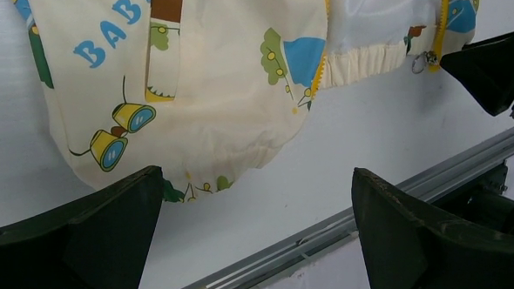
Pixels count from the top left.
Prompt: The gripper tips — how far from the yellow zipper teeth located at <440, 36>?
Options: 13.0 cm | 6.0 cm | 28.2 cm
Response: 28.2 cm

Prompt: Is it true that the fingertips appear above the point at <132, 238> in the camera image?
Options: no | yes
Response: yes

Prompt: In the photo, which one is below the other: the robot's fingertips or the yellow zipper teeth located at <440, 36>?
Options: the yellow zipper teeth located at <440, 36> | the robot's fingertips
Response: the robot's fingertips

